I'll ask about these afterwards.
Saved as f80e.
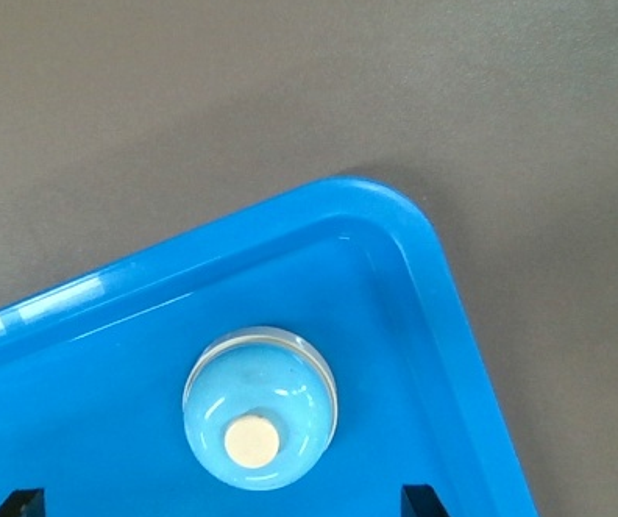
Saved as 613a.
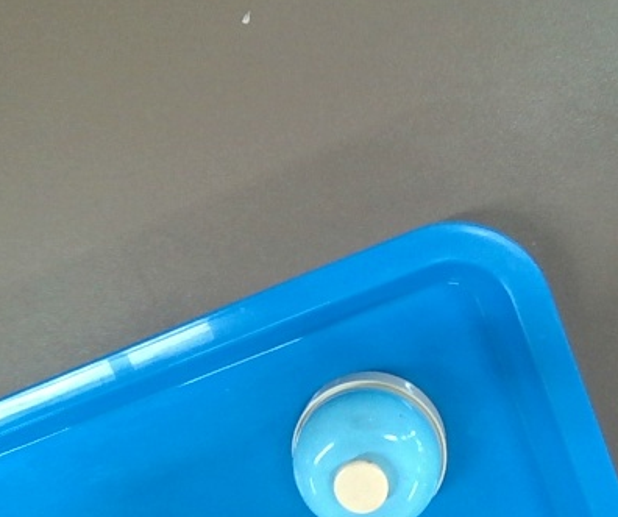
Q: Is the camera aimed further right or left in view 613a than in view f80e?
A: Left.
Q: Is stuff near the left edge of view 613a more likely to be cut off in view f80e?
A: Yes.
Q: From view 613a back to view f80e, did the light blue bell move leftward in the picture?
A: Yes.
